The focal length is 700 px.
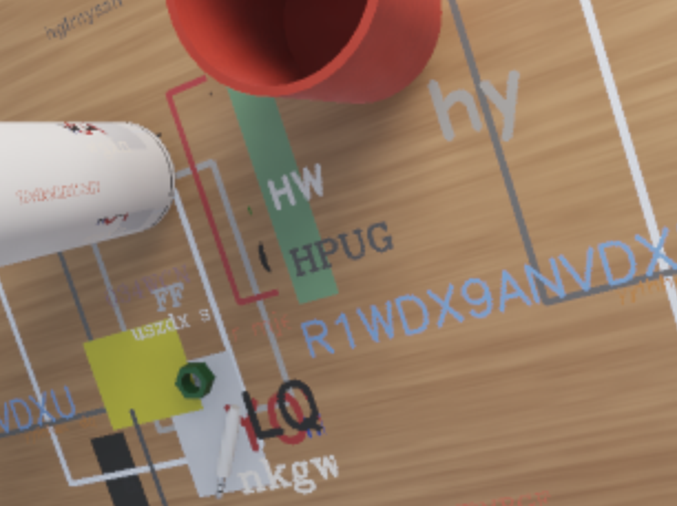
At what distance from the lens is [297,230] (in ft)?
1.050

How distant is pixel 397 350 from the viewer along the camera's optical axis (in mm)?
315

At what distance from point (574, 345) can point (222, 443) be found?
0.174 m

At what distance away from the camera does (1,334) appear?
1.274 ft

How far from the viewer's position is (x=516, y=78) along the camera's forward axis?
27.7cm

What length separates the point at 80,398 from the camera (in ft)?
1.241

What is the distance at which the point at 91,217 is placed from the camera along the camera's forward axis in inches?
10.99

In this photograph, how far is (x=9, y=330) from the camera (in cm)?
38.6

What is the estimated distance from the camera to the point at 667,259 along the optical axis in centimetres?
27.1

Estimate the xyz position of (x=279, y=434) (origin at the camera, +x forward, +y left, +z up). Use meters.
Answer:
(0.342, 0.028, -0.088)

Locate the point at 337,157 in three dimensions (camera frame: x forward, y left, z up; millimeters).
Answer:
(307, 0, 42)

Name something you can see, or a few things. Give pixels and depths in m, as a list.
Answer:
- nut [189, 385]: 0.350 m
- plug [228, 447]: 0.345 m
